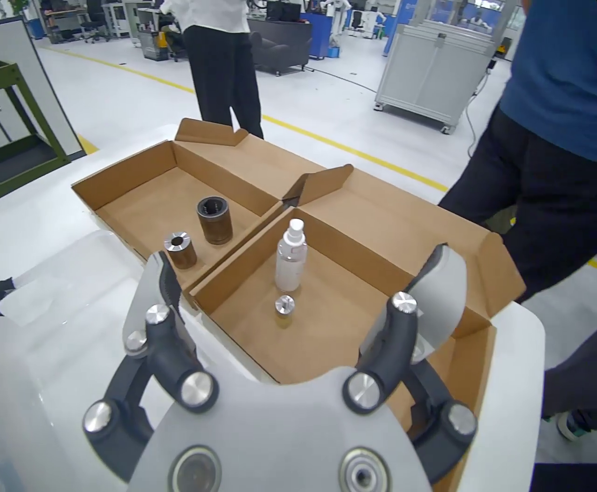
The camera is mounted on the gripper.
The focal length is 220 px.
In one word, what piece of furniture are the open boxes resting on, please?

Table

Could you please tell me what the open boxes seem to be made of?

They seem to be made of brown cardboard.

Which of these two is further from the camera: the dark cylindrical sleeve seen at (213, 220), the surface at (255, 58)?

The surface at (255, 58)

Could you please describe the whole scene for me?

A robot gripper is held over a white table with open cardboard boxes that contain a small bottle and several cylindrical parts. Two people in dark trousers stand nearby. Behind them is a bright workspace with a pale floor, yellow lines, a dark sofa and various equipment.

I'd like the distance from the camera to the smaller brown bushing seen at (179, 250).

0.33 m

